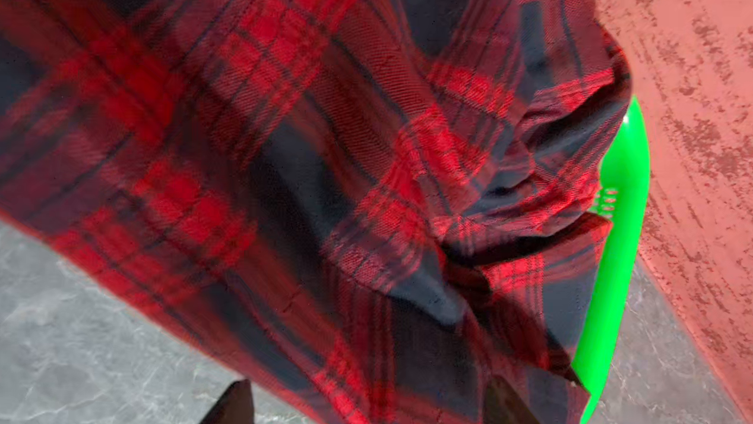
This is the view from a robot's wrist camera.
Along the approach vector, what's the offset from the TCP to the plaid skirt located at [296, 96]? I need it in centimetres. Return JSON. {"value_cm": 8.4}
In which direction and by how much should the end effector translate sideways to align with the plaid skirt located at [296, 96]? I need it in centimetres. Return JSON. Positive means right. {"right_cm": -2.5}
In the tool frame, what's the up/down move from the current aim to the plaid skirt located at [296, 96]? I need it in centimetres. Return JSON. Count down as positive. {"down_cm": -4.4}
